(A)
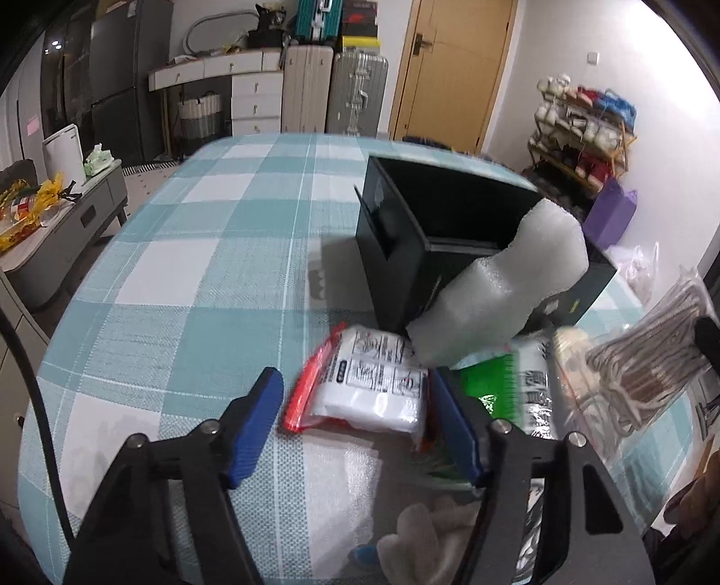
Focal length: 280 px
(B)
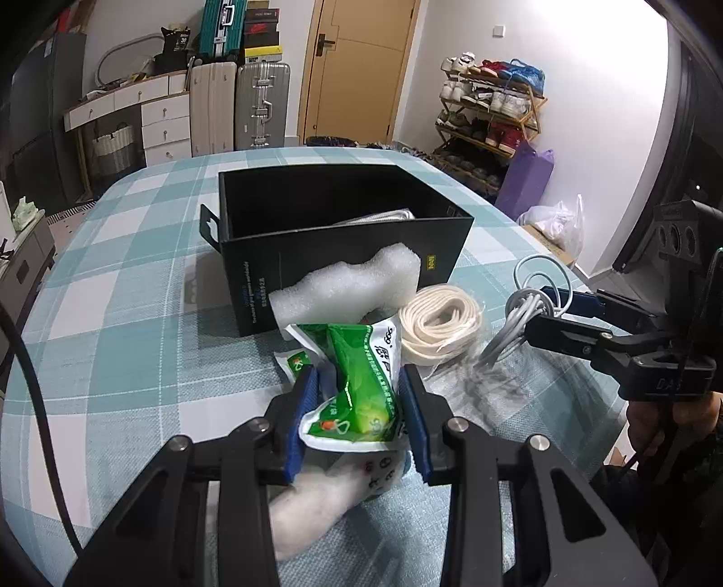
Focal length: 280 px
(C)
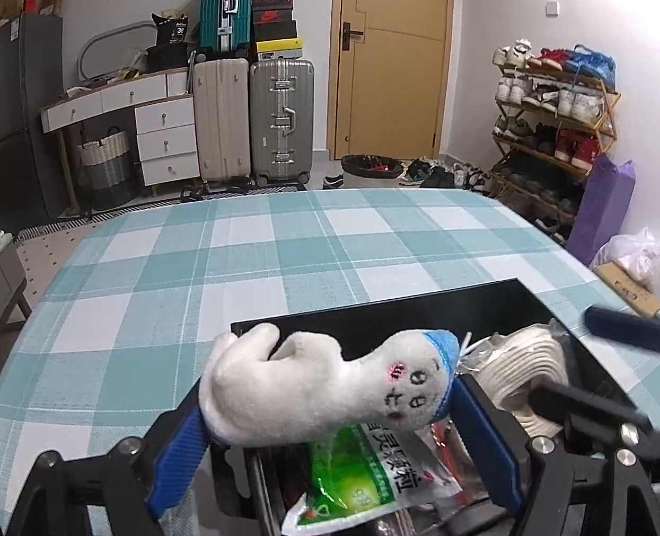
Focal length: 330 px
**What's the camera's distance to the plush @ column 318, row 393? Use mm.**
93 mm

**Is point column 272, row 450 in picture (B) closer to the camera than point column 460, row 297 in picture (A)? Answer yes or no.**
yes

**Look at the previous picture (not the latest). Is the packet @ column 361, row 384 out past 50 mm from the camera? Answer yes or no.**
yes

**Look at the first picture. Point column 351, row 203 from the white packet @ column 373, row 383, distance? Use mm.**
213 mm

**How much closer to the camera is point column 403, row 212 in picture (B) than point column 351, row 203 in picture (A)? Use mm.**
38 mm

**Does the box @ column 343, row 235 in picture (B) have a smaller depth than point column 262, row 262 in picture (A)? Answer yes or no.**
yes

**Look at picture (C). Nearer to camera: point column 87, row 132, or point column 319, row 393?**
point column 319, row 393

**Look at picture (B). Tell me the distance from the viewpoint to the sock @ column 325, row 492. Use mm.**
89 mm

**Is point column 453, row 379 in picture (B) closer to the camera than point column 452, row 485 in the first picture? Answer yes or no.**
no

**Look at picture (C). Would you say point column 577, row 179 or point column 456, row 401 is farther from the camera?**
point column 577, row 179

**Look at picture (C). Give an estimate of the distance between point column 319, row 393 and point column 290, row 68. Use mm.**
1783 mm

